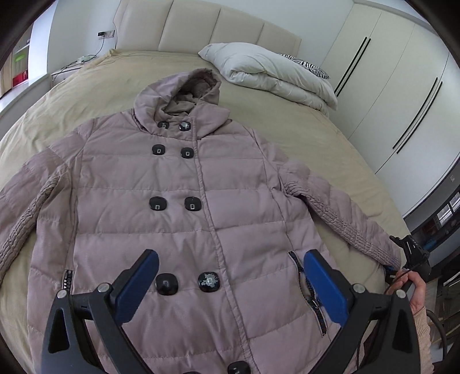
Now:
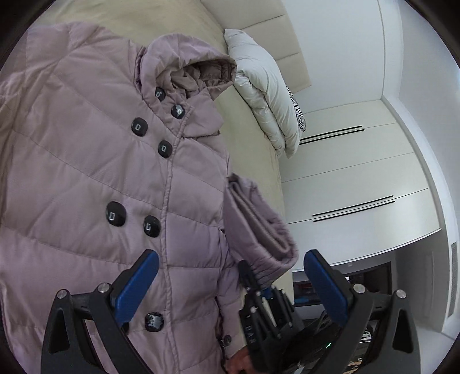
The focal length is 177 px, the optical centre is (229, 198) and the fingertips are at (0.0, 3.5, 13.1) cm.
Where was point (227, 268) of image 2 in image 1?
[295, 220]
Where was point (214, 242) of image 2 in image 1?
[264, 199]
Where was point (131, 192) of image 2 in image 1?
[167, 188]
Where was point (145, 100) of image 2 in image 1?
[153, 134]
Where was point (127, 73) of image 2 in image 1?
[131, 127]
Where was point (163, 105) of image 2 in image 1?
[170, 129]
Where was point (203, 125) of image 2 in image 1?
[210, 122]
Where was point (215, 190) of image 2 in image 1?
[251, 159]
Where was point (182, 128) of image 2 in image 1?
[195, 134]
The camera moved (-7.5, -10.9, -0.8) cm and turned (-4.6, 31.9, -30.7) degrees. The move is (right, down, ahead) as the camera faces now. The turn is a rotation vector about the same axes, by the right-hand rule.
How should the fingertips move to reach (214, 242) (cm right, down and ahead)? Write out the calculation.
Match in image 1: (264, 199)
Lens distortion: small
Corrected for the turn = (264, 199) rotated by (4.6, -31.9, 30.7) degrees = (165, 176)
Shift in y = 176 - 242 = -66 px
Pixels from centre = 176 - 198 = -22 px
Depth = (focal length * move down - pixels from centre * move ahead) / shift = (177 * (-10.9) - (-22) * (-0.8)) / (-66) = (-1929.3 - 17.6) / (-66) = -1946.9 / (-66) = 29.5 cm
Right of the camera ≈ -2.6 cm
Down from the camera ≈ 7.5 cm
Offset = (right, down, depth) - fingertips = (-2.6, 7.5, 29.5) - (0.0, 3.5, 13.1) = (-2.6, 4.0, 16.4) cm
Between the fingers? no
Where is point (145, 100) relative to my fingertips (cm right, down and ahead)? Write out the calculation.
Match in image 1: (153, 134)
Lens distortion: large, but it mostly cancels out here
Corrected for the turn = (153, 134) rotated by (4.6, -31.9, 30.7) degrees = (64, 1)
Shift in y = 1 - 100 = -99 px
Pixels from centre = 1 - 198 = -197 px
Depth = (focal length * move down - pixels from centre * move ahead) / shift = (177 * (-10.9) - (-197) * (-0.8)) / (-99) = (-1929.3 - 157.6) / (-99) = -2086.9 / (-99) = 21.1 cm
Right of the camera ≈ -12.5 cm
Down from the camera ≈ -14.5 cm
Offset = (right, down, depth) - fingertips = (-12.5, -14.5, 21.1) - (0.0, 3.5, 13.1) = (-12.5, -18.0, 8.0) cm
Between the fingers? no
